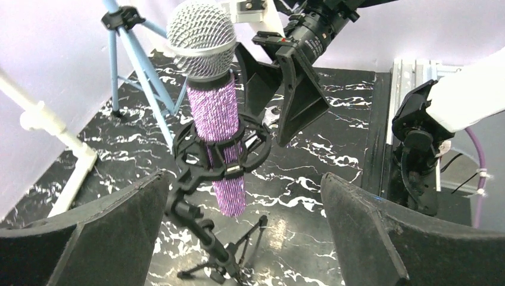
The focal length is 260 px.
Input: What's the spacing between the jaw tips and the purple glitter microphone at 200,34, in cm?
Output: ~10.1 cm
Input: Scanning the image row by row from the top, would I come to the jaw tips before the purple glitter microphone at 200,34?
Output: no
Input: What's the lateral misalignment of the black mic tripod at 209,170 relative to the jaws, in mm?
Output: left by 32 mm
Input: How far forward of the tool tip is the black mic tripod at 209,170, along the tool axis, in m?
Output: ~0.049 m
